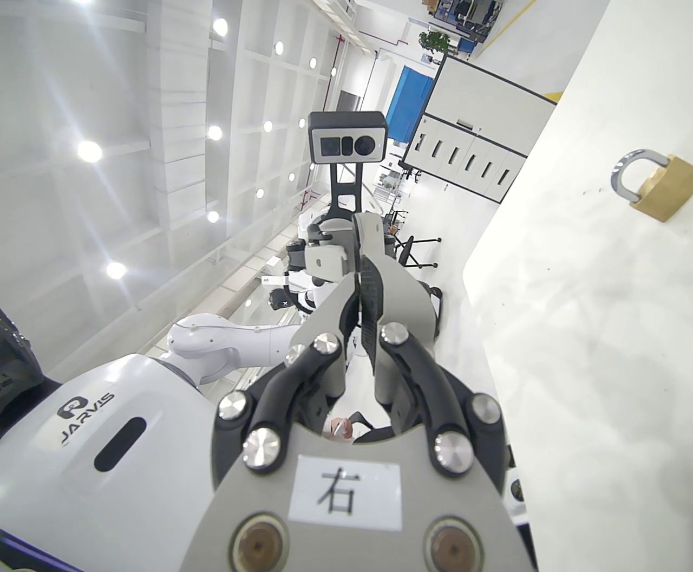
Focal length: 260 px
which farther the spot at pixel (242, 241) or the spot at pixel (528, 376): the spot at pixel (242, 241)
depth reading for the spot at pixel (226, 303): 489 cm
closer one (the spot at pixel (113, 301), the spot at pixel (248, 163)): the spot at pixel (113, 301)
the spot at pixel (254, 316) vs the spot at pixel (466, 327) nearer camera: the spot at pixel (466, 327)
